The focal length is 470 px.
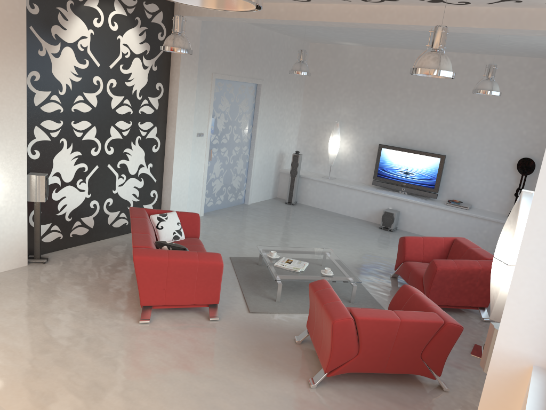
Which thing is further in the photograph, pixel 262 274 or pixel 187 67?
pixel 187 67

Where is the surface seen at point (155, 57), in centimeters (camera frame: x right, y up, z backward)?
(-173, 216, -695)

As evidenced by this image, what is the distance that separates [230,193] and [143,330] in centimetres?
509

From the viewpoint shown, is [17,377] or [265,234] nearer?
[17,377]

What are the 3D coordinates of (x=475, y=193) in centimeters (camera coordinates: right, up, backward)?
(394, 22, -920)

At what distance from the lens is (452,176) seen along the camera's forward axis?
9386 mm

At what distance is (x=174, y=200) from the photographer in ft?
25.3

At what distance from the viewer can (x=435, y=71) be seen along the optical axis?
3.91 m

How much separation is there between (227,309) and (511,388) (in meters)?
3.24

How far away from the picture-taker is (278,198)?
1080 centimetres

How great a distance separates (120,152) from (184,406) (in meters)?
4.20

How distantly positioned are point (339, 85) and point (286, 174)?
2280mm

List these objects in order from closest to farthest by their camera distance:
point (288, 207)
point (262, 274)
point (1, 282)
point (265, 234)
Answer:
point (1, 282) < point (262, 274) < point (265, 234) < point (288, 207)

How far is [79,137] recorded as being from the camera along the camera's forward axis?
619cm

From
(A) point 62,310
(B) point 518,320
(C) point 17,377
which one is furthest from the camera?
(A) point 62,310

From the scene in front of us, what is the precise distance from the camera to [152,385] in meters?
3.84

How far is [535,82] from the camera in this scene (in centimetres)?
840

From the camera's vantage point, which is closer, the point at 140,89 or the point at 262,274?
the point at 262,274

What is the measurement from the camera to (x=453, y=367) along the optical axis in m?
4.68

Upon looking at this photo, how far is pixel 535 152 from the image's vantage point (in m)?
8.56

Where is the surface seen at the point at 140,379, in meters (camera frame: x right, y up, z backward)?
(-1.09, -1.44, -3.89)

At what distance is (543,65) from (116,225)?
7703mm

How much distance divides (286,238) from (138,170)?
2645 mm
